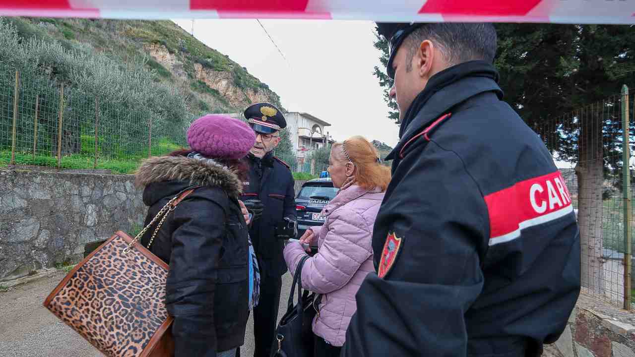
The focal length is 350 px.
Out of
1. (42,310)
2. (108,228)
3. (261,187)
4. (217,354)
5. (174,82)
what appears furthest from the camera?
(174,82)

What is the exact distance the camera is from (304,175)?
18.6m

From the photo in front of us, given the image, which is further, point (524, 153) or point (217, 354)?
point (217, 354)

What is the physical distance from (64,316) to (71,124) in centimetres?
621

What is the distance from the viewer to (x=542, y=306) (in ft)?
2.67

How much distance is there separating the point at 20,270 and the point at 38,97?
298cm

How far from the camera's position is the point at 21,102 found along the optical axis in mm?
5551

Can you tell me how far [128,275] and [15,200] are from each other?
448 cm

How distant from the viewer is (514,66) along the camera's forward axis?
14.5 ft

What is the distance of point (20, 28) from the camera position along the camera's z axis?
11469 millimetres

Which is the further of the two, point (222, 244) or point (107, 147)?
point (107, 147)

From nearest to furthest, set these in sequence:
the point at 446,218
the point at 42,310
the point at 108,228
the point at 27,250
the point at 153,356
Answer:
the point at 446,218 → the point at 153,356 → the point at 42,310 → the point at 27,250 → the point at 108,228

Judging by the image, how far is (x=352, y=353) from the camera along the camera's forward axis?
75 cm

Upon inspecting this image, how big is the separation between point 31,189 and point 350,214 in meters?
5.15

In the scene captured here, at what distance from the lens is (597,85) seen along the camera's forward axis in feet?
13.8

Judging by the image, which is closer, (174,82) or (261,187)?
(261,187)

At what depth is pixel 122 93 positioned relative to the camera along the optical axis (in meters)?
9.04

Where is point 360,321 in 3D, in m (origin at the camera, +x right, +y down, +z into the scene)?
(0.09, 0.31, 0.75)

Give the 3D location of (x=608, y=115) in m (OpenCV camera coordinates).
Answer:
(2.66, -0.57, 3.16)

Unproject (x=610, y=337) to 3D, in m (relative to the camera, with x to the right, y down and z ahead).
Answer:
(2.06, 1.11, 2.43)

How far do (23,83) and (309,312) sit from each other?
645 cm

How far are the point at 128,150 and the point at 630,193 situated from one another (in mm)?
8110

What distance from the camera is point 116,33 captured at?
29484mm
